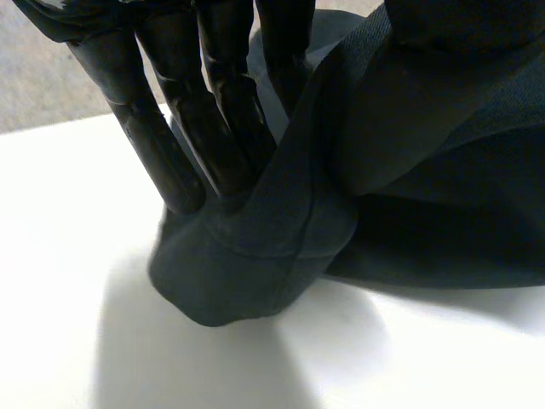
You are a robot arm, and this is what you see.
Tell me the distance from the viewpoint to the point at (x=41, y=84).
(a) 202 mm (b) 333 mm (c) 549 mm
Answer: c
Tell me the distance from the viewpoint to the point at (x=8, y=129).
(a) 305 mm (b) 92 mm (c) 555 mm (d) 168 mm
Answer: c
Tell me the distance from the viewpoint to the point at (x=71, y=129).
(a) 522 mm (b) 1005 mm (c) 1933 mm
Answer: a
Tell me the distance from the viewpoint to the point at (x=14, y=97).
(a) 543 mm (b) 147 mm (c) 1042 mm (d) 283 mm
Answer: a
